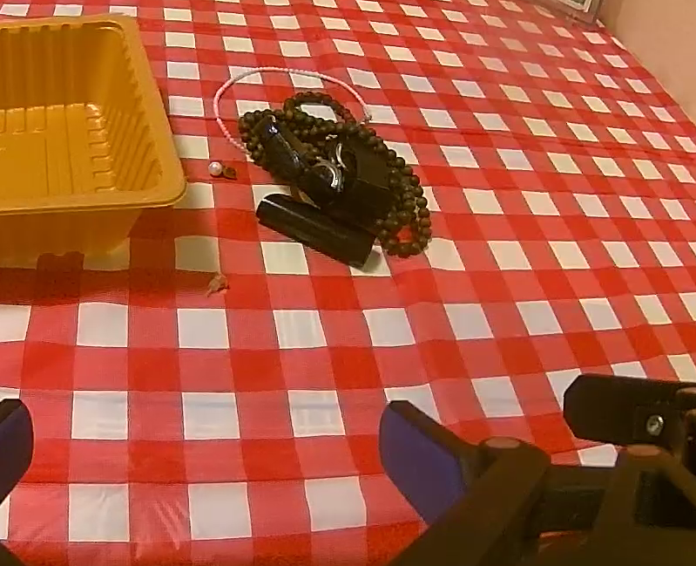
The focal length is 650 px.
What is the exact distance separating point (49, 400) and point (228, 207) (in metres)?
0.182

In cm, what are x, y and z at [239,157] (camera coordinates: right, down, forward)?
(-7.7, -9.1, 46.1)

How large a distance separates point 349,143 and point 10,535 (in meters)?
0.333

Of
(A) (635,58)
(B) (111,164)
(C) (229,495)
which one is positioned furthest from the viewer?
(A) (635,58)

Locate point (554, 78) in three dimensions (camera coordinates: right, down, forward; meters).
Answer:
(0.238, -0.219, 0.674)

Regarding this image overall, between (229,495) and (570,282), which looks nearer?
(229,495)

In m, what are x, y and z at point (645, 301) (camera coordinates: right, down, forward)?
(0.230, 0.016, 0.460)

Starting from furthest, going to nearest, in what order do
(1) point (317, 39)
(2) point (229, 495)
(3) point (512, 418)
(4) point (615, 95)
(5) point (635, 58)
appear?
(5) point (635, 58)
(4) point (615, 95)
(1) point (317, 39)
(3) point (512, 418)
(2) point (229, 495)

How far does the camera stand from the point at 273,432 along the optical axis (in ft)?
1.050

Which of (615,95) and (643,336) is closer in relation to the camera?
(643,336)

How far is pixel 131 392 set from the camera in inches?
12.27

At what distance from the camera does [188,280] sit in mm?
372

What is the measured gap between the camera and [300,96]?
53.1 centimetres

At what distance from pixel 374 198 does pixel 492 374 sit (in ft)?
0.449

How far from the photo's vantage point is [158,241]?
1.267ft

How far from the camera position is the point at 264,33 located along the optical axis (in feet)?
1.975

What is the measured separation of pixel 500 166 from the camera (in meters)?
0.532

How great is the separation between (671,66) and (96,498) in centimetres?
80.5

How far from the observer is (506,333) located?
1.329ft

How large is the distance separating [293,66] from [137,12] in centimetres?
17.0

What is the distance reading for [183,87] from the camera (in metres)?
0.508

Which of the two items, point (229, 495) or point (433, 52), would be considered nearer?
point (229, 495)

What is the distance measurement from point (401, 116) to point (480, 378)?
263 mm
